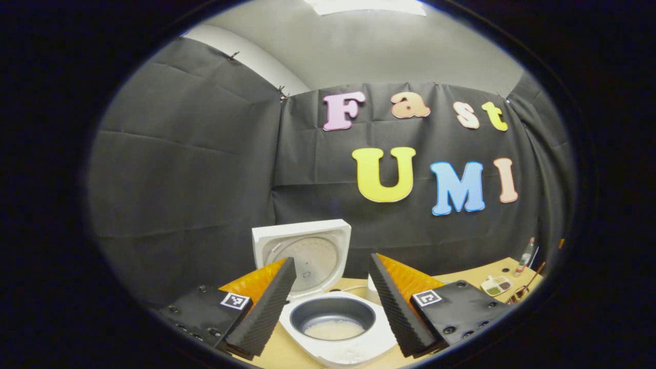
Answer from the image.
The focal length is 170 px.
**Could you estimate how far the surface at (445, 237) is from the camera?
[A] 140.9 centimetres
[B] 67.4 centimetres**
[B] 67.4 centimetres

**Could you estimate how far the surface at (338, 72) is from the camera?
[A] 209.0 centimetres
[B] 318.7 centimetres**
[A] 209.0 centimetres

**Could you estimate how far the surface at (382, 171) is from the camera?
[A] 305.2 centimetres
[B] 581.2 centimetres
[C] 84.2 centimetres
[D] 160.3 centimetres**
[C] 84.2 centimetres

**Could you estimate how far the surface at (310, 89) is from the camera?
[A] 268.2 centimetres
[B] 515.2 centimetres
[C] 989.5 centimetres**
[A] 268.2 centimetres

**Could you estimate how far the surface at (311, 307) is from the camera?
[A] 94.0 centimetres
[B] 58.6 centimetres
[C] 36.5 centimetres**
[C] 36.5 centimetres

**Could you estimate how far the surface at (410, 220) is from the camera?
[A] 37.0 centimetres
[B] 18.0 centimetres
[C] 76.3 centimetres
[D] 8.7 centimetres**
[C] 76.3 centimetres

